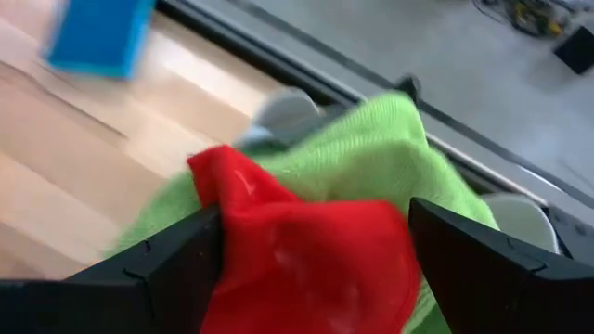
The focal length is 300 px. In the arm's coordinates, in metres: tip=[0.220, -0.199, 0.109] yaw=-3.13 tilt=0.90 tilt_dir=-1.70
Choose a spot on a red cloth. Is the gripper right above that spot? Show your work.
Red cloth: at (306, 250)
Spot straight below the gripper: (324, 215)
Gap right in the image ≈ -0.008 m
Gap up in the image ≈ -0.015 m
Image right, in the arm's axes = (cos(yaw), sin(yaw)) = (cos(-3.13), sin(-3.13)) = (-1.000, -0.012)
Image up, in the arm's axes = (-sin(yaw), cos(yaw)) = (0.012, -1.000)
Move = gap right × image right + gap up × image up = -0.008 × (-1.000, -0.012) + (-0.015) × (0.012, -1.000) = (0.008, 0.015) m
New position = tip + move = (0.220, -0.199) + (0.008, 0.015) = (0.228, -0.184) m
Length of the move = √(0.008² + 0.015²) = 0.017 m
Lined up (within 0.02 m)? 0.017 < 0.02, so yes
